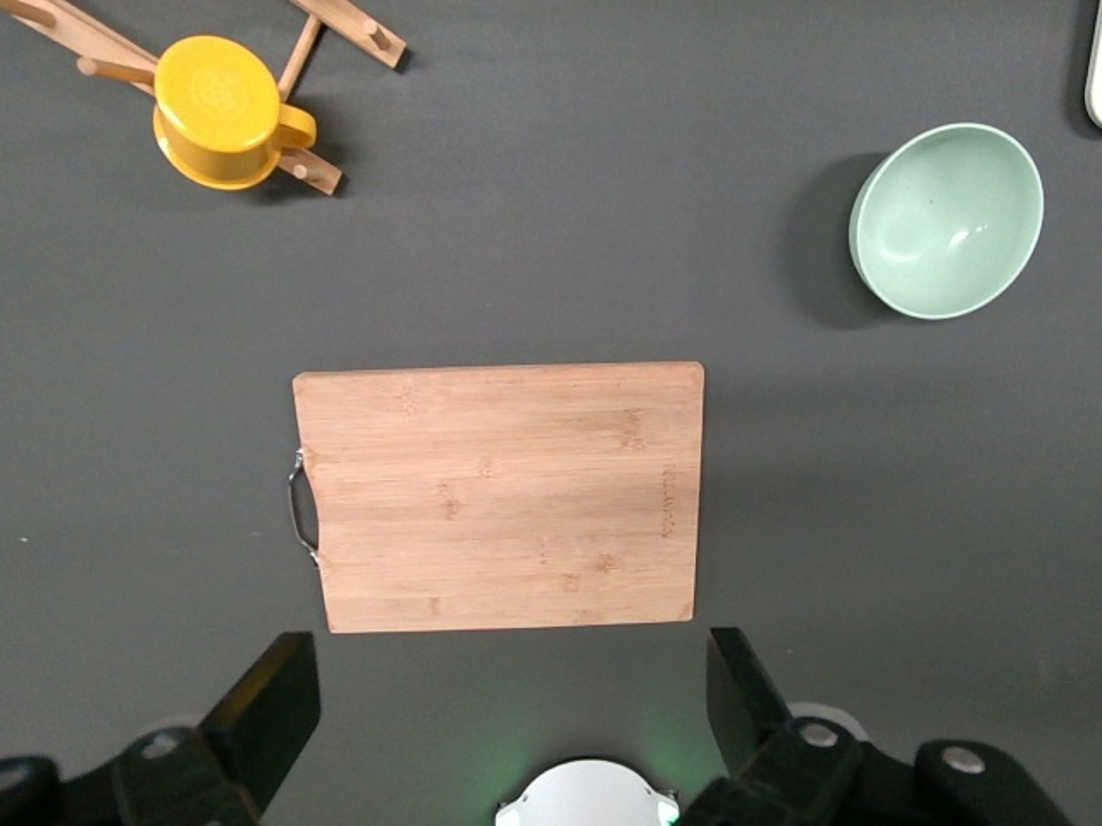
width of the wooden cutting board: 32 centimetres
